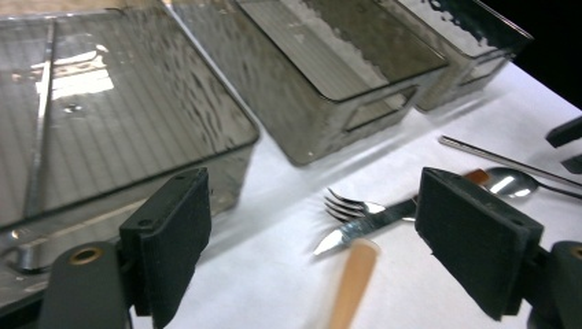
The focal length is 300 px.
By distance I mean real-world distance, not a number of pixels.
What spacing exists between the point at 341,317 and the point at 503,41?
400 mm

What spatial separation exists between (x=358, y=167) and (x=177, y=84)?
16.9 centimetres

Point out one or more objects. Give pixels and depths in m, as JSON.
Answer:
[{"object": "fork", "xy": [350, 204], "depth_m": 0.236}]

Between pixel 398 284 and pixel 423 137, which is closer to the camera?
pixel 398 284

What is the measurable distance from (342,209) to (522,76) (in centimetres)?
44.1

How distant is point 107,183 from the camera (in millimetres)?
200

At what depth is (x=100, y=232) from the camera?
0.13 metres

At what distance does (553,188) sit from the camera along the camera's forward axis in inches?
12.00

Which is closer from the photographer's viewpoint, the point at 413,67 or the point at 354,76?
the point at 413,67

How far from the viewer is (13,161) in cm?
19.1

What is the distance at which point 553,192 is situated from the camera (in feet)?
1.04

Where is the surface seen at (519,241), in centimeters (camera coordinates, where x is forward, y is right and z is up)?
(6.4, 5.0, -1.7)

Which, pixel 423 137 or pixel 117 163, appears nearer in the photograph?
pixel 117 163

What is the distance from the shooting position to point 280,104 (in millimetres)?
231

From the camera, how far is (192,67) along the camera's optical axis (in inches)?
7.91

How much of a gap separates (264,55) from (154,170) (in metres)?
0.12

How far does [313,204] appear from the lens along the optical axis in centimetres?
23.2

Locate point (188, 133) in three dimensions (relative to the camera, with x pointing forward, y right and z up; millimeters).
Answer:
(240, -82, 25)
